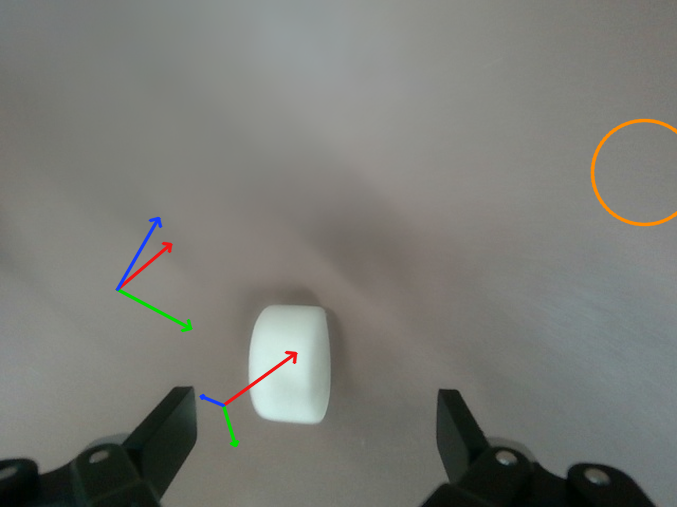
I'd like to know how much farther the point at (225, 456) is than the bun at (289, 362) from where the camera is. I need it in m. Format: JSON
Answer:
{"estimate_m": 0.071}
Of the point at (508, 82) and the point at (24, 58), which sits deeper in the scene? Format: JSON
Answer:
{"estimate": "point at (24, 58)"}
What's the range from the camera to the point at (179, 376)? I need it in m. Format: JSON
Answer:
{"estimate_m": 0.258}
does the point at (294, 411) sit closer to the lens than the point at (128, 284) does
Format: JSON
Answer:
{"estimate": true}
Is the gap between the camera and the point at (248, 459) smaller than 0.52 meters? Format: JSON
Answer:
{"estimate": true}
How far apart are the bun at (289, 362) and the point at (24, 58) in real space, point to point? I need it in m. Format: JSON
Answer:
{"estimate_m": 0.226}
